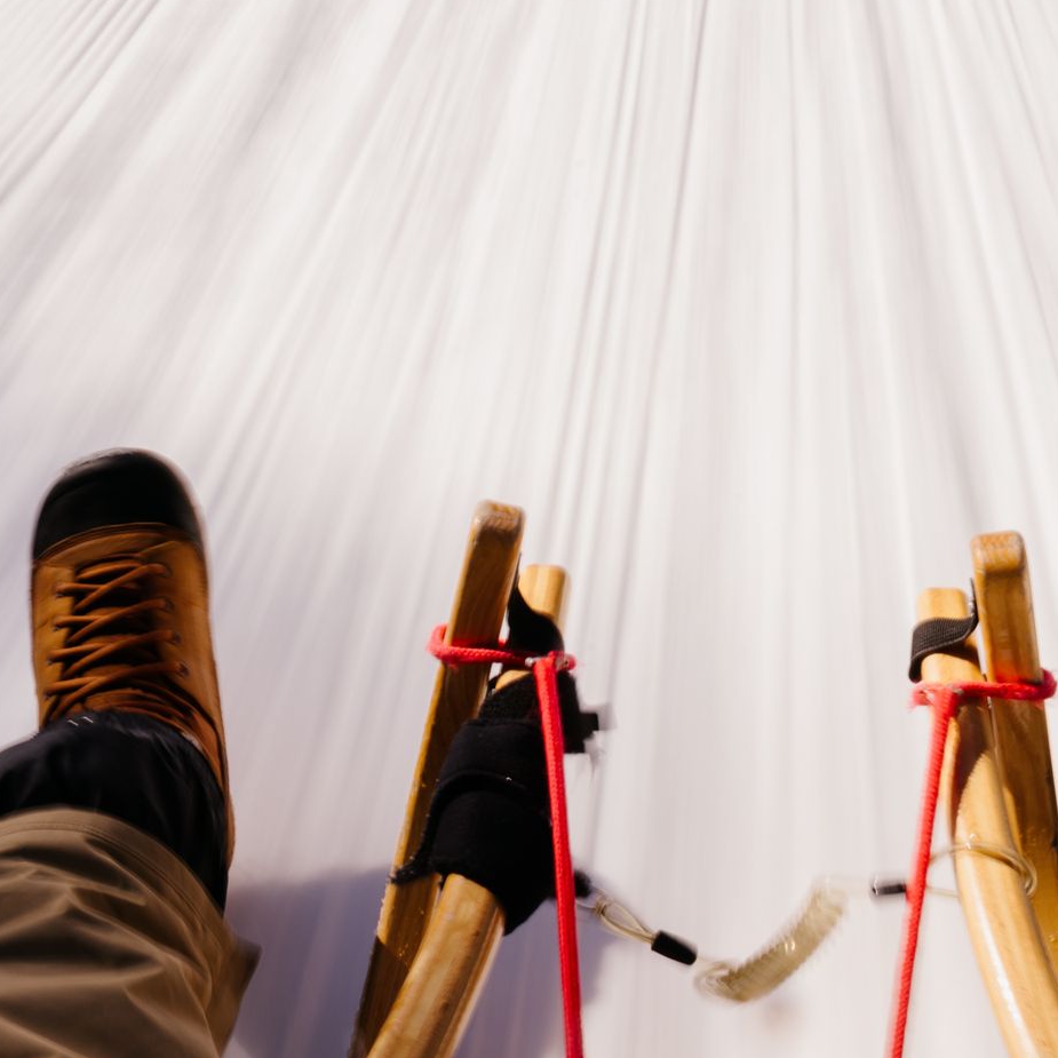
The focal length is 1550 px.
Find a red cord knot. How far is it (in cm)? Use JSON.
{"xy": [983, 690], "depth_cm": 79.7}
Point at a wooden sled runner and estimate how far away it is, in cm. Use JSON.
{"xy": [394, 1039], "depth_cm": 65.6}
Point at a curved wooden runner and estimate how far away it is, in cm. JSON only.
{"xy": [1035, 944], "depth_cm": 69.5}
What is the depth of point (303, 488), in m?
1.15
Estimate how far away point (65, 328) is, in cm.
127.2
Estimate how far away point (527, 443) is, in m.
1.18
